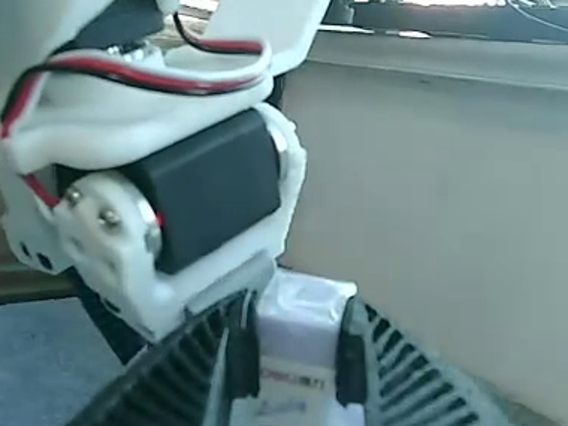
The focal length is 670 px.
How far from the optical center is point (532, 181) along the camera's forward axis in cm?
50.5

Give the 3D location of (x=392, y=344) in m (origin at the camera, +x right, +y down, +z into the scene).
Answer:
(0.018, 0.022, 0.114)

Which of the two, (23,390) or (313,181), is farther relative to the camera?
(313,181)

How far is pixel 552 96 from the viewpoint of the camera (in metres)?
0.482

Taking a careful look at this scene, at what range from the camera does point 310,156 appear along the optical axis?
2.325ft

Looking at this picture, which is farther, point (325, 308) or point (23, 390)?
point (23, 390)

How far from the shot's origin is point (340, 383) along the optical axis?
123 millimetres

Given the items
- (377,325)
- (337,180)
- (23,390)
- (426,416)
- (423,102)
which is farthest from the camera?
(337,180)

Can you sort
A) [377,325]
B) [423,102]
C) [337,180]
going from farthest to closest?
[337,180], [423,102], [377,325]

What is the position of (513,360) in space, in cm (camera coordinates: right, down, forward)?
(18.4, 11.9, 53.5)

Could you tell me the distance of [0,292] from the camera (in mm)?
667

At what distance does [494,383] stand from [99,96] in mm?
473

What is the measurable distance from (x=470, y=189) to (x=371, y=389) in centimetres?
47.4

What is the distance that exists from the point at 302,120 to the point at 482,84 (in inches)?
9.05

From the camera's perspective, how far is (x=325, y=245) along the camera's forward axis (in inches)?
27.74

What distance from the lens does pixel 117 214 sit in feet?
0.545

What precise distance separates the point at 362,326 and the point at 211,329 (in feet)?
0.086

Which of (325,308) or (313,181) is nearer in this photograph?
(325,308)

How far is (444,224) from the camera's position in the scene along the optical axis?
1.892 ft

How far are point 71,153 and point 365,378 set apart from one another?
0.094m

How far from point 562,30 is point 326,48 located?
262 mm

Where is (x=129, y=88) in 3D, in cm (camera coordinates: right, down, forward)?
(-3.8, -3.1, 17.0)

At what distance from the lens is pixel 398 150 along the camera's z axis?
61.0 cm
